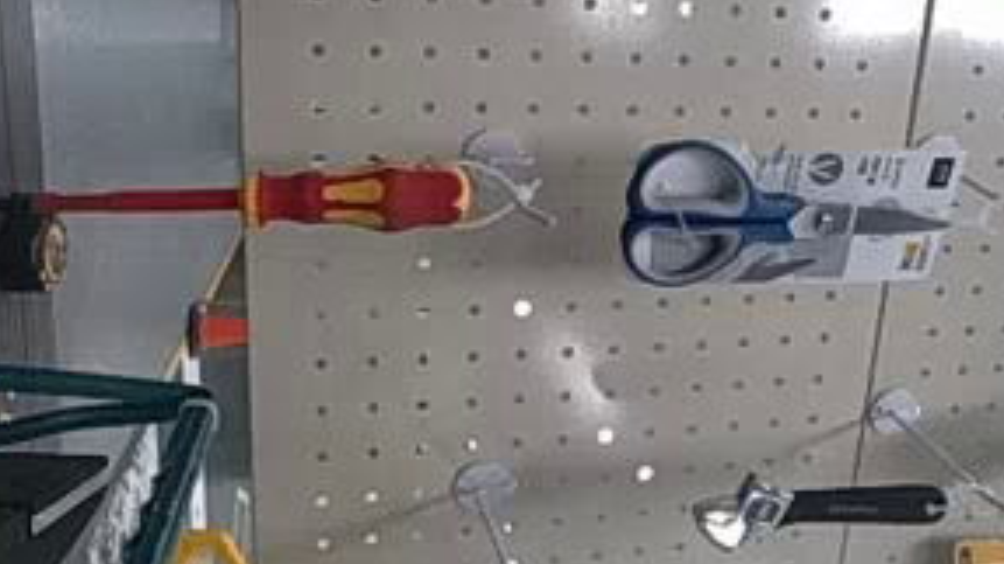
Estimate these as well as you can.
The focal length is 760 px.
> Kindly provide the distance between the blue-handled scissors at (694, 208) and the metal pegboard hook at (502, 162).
11.3cm.
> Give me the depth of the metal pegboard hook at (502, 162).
42.3cm.
